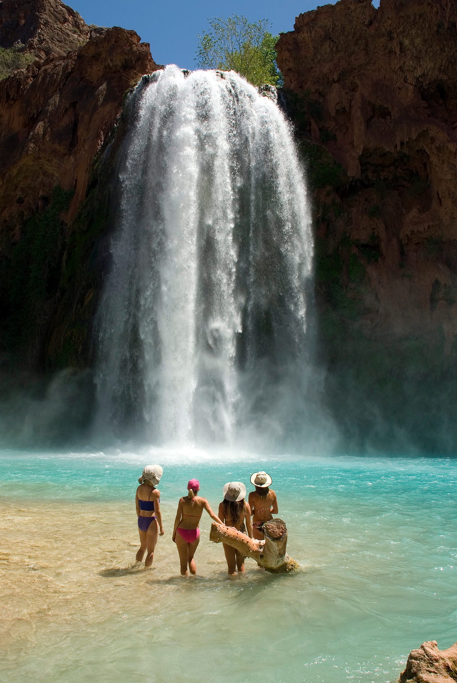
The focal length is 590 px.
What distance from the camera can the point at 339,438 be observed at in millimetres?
20798

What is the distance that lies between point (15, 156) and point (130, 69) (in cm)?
597

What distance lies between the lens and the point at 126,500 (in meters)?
9.75

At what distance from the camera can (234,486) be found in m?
5.80

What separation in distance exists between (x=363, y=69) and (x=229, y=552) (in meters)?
20.7

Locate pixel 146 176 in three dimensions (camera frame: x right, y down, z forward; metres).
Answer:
(-2.84, -5.71, 20.46)

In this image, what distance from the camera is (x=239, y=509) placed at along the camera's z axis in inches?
230

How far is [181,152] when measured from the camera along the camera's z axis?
20.1 m

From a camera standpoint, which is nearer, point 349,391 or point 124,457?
point 124,457

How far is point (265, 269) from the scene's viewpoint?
2111cm

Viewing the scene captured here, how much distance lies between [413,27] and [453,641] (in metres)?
21.8

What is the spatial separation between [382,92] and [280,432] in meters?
12.7

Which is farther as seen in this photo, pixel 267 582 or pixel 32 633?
pixel 267 582

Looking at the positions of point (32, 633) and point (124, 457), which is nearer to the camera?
point (32, 633)

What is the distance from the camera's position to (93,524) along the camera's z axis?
7841 millimetres

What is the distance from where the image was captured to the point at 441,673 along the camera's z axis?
10.5 feet

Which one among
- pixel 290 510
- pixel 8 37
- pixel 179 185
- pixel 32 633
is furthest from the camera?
pixel 8 37

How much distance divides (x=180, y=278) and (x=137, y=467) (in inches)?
287

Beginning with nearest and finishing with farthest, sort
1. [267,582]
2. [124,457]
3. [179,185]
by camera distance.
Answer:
[267,582], [124,457], [179,185]

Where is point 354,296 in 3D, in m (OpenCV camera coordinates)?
(4.64, -1.67, 21.94)

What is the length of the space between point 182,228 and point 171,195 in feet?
4.17

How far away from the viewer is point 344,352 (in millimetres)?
21734

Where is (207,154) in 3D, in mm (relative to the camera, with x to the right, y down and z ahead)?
(-709, -6380, 20262)
